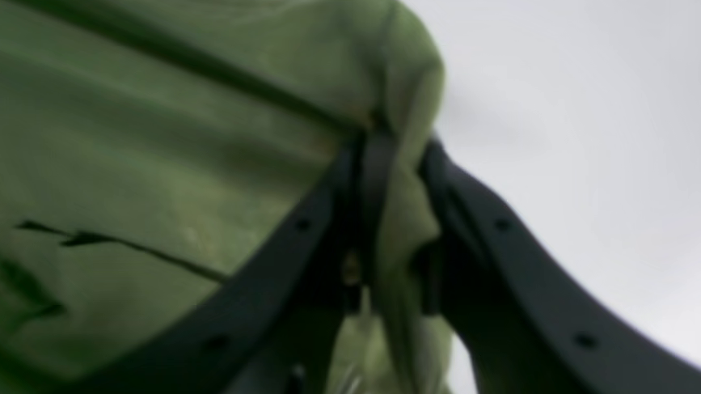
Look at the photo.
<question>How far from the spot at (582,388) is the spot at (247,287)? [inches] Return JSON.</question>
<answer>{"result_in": 1.9}</answer>
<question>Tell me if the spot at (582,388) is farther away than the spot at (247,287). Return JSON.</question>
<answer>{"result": false}</answer>
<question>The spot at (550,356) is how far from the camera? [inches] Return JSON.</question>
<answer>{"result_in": 2.2}</answer>
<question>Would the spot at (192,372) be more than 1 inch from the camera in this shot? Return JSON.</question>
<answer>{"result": true}</answer>
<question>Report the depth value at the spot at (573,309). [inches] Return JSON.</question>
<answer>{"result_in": 2.4}</answer>
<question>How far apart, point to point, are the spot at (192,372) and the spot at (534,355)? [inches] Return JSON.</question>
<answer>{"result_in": 1.7}</answer>
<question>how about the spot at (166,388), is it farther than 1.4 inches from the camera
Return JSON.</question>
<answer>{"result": true}</answer>
